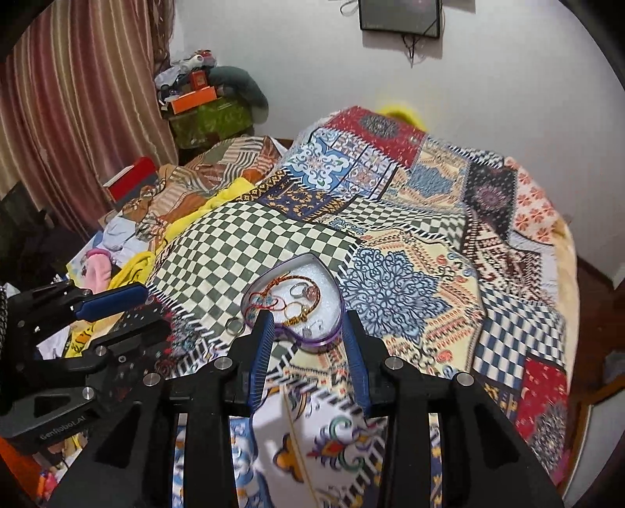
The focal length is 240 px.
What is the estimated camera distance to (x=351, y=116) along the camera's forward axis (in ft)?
1.890

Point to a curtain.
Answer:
(59, 117)

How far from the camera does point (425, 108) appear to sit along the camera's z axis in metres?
0.977

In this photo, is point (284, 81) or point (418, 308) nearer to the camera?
point (418, 308)

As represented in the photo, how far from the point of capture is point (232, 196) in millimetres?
546

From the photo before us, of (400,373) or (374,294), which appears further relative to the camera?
(374,294)

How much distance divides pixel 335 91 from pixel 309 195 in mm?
1155

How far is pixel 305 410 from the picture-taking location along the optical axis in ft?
0.528

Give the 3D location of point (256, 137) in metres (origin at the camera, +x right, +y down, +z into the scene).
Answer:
(-0.208, -0.524, 0.941)

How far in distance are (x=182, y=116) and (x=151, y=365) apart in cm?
155.9

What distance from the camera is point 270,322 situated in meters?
0.111

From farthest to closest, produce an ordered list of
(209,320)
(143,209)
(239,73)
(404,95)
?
(239,73) → (404,95) → (143,209) → (209,320)

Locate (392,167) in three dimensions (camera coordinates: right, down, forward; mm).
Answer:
(202, -209, 500)

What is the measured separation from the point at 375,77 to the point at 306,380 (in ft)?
4.552

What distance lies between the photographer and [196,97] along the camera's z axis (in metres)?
1.090

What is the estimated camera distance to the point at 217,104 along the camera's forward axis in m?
1.219

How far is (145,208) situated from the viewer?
0.728 meters

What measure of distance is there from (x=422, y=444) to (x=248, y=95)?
1.721 metres

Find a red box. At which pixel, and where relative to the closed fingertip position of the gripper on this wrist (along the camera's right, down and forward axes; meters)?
[133,180], offset (-0.829, -0.417, 0.784)
